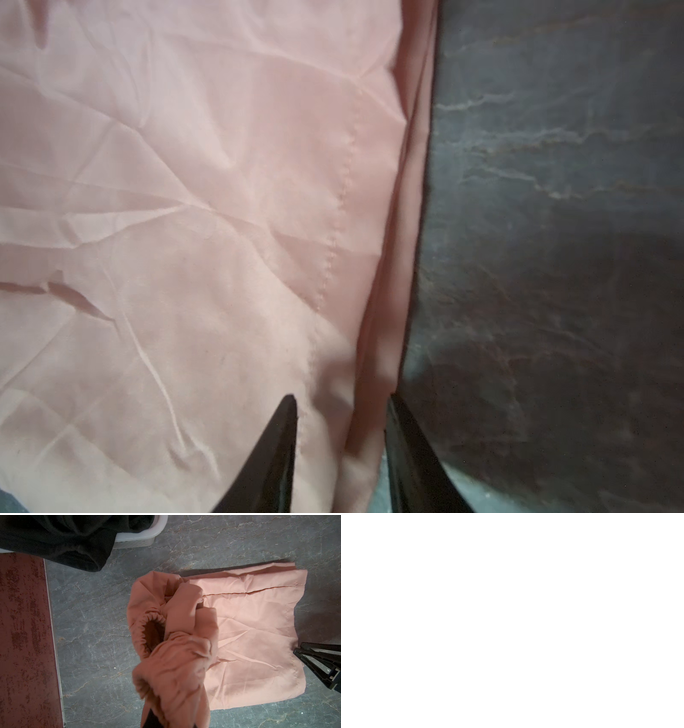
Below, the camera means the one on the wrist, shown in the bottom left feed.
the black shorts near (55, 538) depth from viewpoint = 17 cm
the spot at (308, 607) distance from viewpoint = 30 cm
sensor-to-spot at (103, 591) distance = 31 cm
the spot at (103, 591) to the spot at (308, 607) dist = 52 cm
